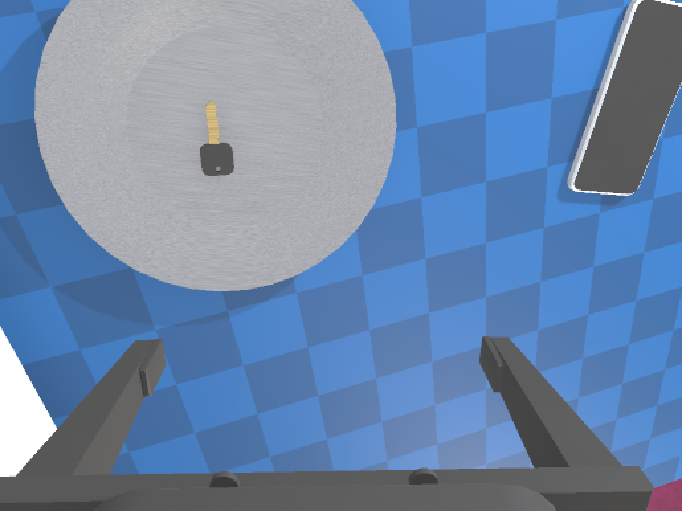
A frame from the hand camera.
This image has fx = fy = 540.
Estimate depth: the phone at pixel (636, 94). (in m) Digits only. 0.441
Quick one: the key at pixel (215, 148) or pixel (466, 442), which is farther out from the camera? pixel (466, 442)
In the actual world, the plate at pixel (264, 90) is how far from pixel (184, 282) (m)? Digits only. 0.147
the depth at the plate at pixel (264, 90) (m)? Digits only. 0.364
Depth estimate for pixel (184, 282), please. (in m) Digits only. 0.390
